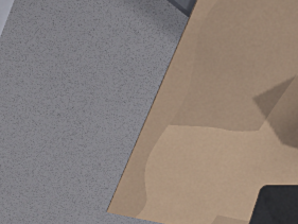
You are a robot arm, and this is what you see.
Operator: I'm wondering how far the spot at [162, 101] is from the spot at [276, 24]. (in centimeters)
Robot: About 4.6 cm
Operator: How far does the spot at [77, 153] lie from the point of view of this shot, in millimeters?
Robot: About 1037 mm
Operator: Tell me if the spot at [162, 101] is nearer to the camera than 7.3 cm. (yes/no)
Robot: No
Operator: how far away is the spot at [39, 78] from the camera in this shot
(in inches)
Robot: About 35.8 in
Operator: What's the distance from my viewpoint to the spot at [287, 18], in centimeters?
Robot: About 15.8 cm
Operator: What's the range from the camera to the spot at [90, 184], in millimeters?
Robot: About 1099 mm
